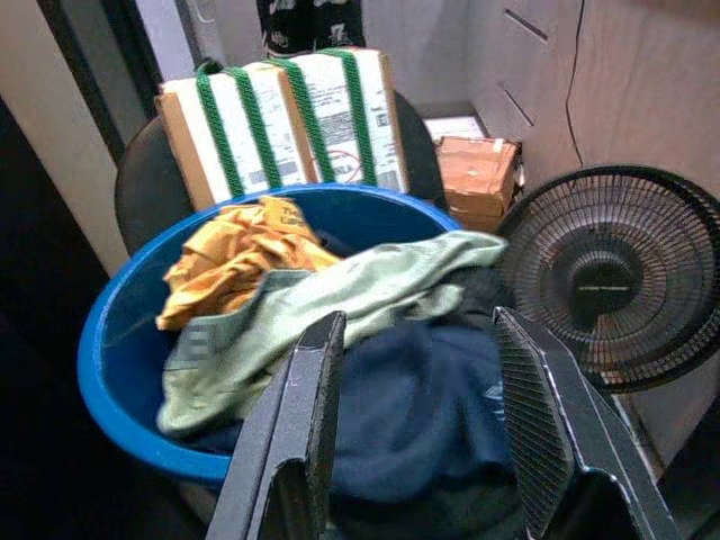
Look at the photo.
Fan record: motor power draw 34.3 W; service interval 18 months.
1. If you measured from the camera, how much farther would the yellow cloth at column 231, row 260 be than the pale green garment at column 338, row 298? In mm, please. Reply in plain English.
The yellow cloth at column 231, row 260 is 67mm farther back.
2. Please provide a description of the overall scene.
A round blue tub filled with orange-yellow, pale green and dark garments stands in an indoor space. Behind it are packages with green bands, and a black fan is positioned to the right. A brown cardboard box is visible in the background.
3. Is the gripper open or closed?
It is open.
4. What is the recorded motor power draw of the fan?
The recorded motor power draw of the fan is 34.3 W.
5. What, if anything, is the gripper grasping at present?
It is grasping nothing.
